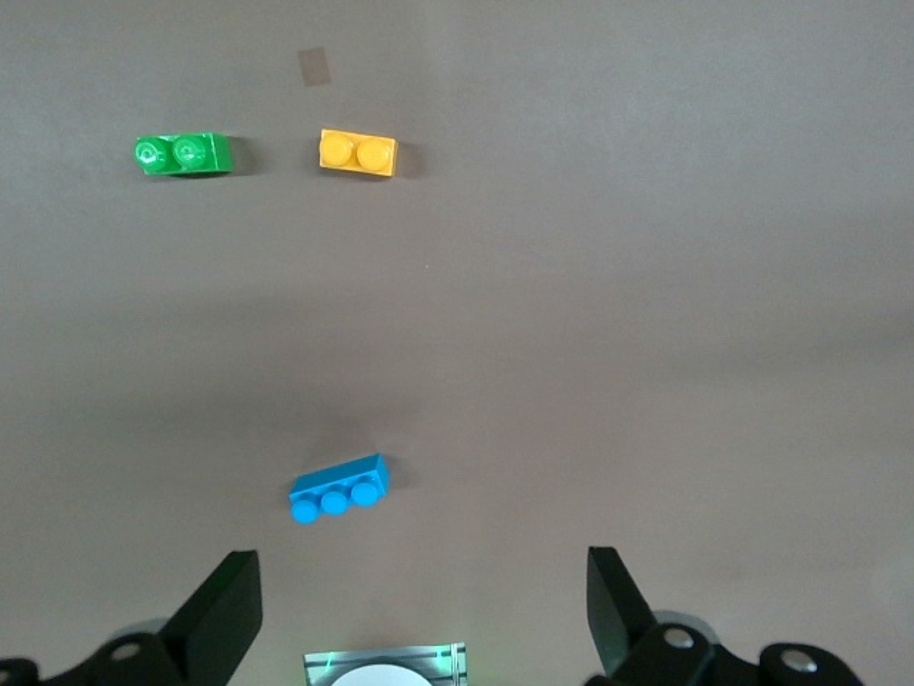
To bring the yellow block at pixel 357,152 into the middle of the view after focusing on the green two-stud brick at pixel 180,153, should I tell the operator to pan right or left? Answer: Right
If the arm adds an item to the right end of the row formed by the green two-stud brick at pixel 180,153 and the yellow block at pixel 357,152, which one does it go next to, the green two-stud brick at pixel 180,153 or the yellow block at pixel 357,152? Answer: The yellow block
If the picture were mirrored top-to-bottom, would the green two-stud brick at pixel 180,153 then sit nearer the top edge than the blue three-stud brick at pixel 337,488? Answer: No
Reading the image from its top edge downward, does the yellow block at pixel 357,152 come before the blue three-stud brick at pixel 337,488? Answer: Yes
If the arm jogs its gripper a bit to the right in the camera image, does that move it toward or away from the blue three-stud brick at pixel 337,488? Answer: Away from
